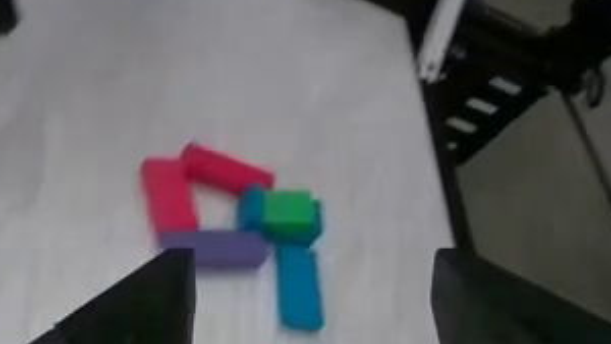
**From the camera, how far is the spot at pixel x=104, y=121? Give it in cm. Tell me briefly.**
The spot at pixel x=104, y=121 sits about 49.6 cm away.

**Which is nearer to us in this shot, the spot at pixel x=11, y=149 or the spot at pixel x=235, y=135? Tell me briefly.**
It looks like the spot at pixel x=11, y=149 is nearer.

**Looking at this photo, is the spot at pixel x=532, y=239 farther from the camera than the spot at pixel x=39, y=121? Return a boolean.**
true

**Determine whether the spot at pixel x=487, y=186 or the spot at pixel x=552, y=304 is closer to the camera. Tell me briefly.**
the spot at pixel x=552, y=304

